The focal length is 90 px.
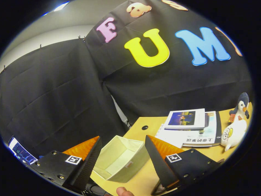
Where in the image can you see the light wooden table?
[142,180]

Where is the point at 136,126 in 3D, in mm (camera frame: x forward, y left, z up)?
(746, -61, -286)

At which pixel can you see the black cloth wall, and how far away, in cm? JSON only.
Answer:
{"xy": [54, 95], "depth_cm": 63.9}

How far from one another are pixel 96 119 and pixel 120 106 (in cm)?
33.5

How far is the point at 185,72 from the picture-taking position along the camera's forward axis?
0.499 m

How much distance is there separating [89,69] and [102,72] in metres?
0.157

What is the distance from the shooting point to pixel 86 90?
2.844 feet

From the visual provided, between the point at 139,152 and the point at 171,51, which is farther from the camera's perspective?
the point at 171,51

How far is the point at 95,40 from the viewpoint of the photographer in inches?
31.66

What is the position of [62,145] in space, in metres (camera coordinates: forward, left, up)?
(0.568, 0.653, -0.525)

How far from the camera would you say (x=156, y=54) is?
559mm

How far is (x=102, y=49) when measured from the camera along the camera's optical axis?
819 mm

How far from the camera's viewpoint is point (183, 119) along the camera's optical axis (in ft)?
1.420

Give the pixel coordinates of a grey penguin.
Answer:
(241, 108)

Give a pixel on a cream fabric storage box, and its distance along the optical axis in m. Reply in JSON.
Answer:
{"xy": [120, 161], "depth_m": 0.404}

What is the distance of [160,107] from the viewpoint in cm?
75.1

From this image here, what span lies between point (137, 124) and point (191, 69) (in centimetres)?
66.7

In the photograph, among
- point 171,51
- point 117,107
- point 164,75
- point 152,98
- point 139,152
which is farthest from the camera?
point 117,107

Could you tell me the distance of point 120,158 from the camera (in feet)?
1.403

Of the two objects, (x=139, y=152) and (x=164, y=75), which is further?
(x=164, y=75)

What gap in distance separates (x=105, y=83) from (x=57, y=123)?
2.423ft
